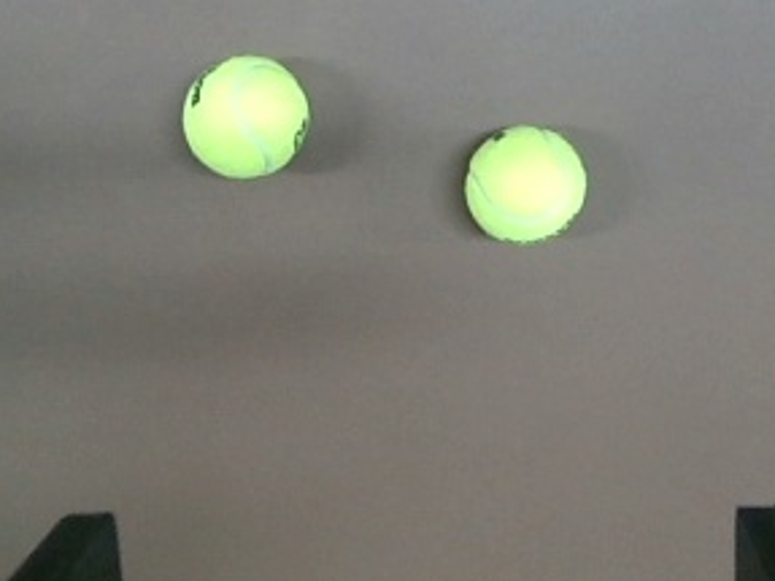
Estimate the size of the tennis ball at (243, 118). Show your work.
Actual size ~ 6.6 cm
Edge pixels: (189, 146), (300, 90)
Size in pixels = sqrt((300 - 189)**2 + (146 - 90)**2) = 124 px
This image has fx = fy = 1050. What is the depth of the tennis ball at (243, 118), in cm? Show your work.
Depth = focal length * actual size / size in pixels = 1050 * 6.6 / 124 = 55.9 cm
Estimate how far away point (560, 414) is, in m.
0.65
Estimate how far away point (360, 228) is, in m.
0.62
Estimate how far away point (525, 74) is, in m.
0.61
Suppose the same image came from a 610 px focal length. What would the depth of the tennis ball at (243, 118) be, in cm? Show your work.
Depth = focal length * actual size / size in pixels = 610 * 6.6 / 124 = 32.5 cm
